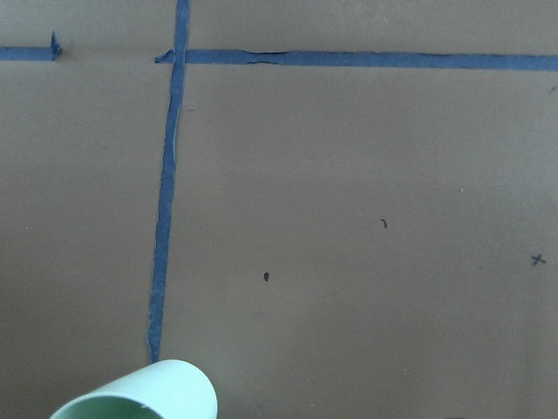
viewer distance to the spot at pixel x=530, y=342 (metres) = 0.245
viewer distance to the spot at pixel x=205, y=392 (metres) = 0.243
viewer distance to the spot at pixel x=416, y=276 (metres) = 0.254
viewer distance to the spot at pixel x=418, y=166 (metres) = 0.258
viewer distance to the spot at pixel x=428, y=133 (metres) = 0.259
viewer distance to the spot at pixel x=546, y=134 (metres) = 0.252
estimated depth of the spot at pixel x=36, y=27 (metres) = 0.293
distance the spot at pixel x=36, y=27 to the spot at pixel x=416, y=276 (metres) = 0.319
